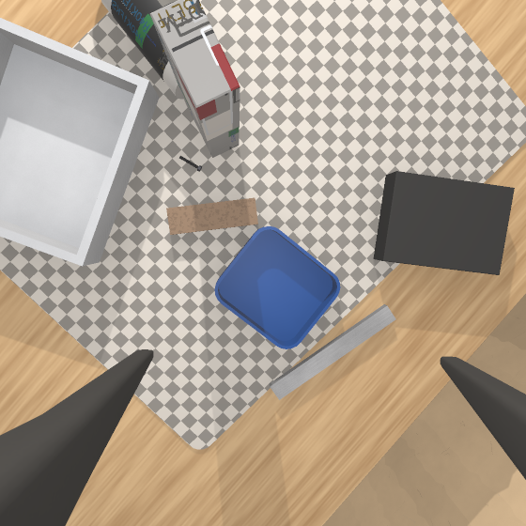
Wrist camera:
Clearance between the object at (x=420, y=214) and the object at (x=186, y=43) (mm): 138
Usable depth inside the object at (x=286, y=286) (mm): 15
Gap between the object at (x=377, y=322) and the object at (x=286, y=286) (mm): 21
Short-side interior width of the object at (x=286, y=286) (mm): 77
